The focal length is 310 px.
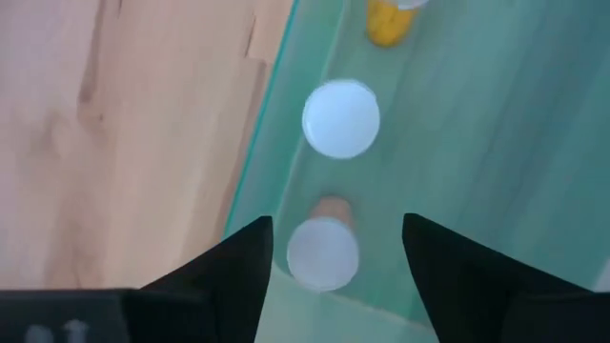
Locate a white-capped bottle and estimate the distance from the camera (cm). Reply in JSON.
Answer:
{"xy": [324, 252], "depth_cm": 11.0}

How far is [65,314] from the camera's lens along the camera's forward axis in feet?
0.119

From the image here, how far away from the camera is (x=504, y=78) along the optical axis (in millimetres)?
154

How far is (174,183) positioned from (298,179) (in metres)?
0.076

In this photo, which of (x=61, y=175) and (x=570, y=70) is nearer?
(x=570, y=70)

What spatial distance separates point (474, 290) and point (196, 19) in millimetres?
181

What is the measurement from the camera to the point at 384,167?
167 millimetres

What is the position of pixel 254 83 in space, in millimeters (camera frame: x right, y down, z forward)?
(-30, -51, 171)

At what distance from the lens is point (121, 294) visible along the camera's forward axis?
3.6 centimetres

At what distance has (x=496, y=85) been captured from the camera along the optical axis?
15.5cm

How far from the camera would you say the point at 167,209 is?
0.187 meters

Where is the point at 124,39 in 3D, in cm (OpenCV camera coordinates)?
(-10.7, -7.9, 17.8)

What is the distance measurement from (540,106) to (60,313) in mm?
194

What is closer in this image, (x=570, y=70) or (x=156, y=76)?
(x=570, y=70)

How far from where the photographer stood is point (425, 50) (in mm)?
157

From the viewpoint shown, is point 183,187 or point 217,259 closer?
point 217,259

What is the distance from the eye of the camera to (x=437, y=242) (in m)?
0.081

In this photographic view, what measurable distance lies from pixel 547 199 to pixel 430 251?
4.60 inches
